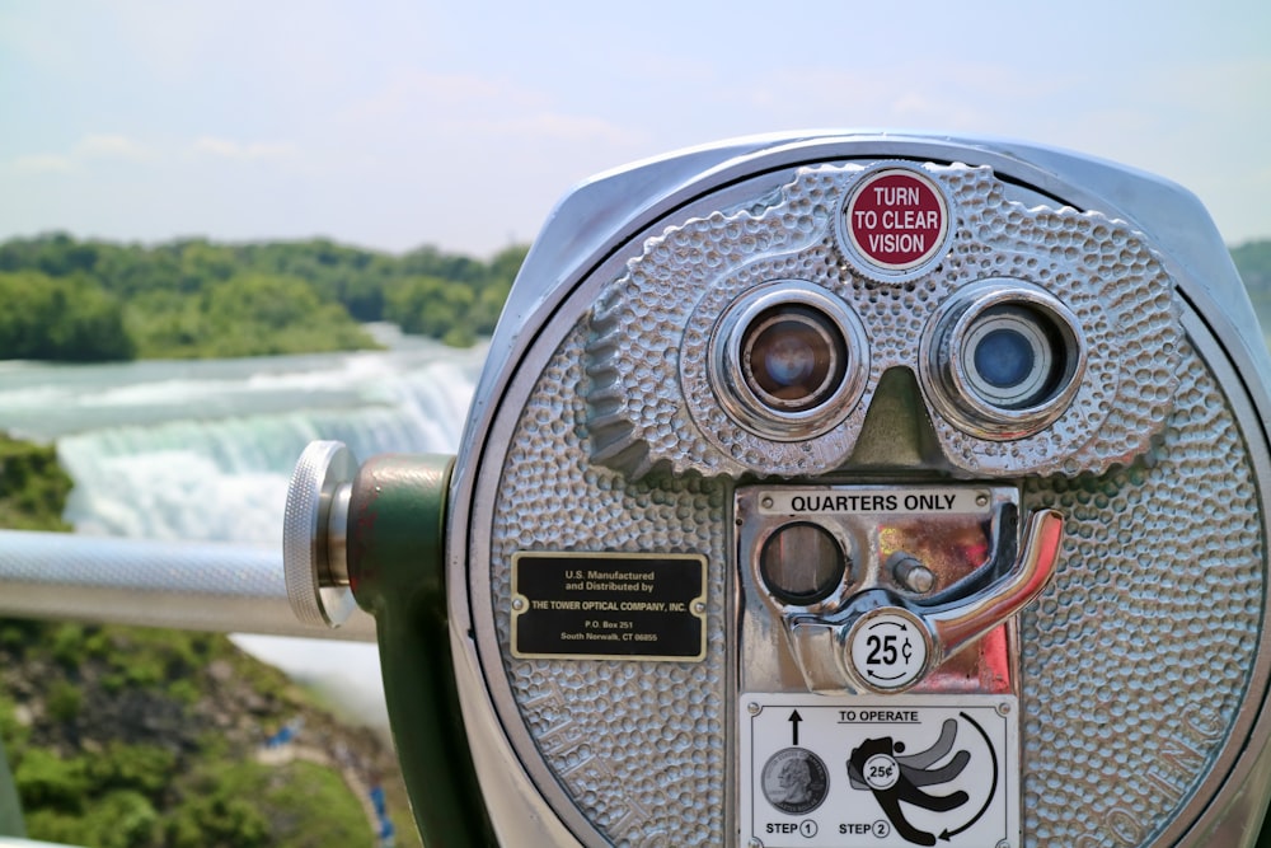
Question: how long is the metal handle lever at x=923, y=624 actually, not in the image
Answer: 4 inches

Question: Compute the norm of the vector from the red round sign at x=896, y=219 to the metal handle lever at x=923, y=624.
Answer: 5 inches

